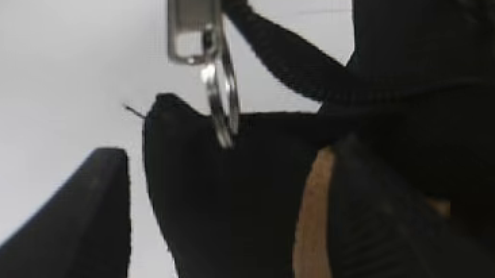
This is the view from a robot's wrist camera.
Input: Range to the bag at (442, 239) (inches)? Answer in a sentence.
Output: It's roughly 3.4 in from the lens.
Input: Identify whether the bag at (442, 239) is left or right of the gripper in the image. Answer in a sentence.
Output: Pretty sure it's right.
